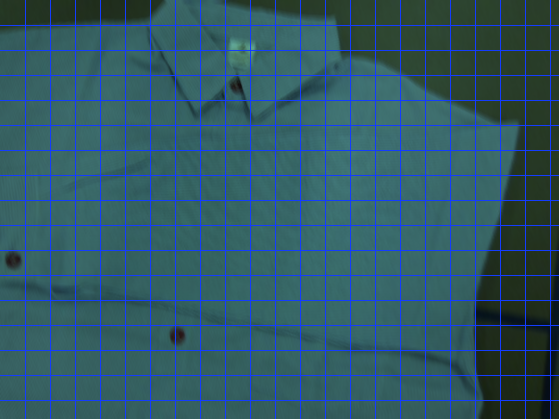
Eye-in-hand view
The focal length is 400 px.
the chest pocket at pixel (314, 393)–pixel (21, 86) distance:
0.395 metres
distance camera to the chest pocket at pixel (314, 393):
0.346 metres
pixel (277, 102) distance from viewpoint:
0.384 metres
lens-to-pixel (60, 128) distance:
0.383 metres
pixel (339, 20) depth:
0.404 metres
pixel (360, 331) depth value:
0.352 metres
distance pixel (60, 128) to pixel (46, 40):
0.094 metres
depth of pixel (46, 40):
0.398 metres
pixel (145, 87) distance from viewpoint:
0.391 metres
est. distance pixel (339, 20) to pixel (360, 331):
0.300 metres
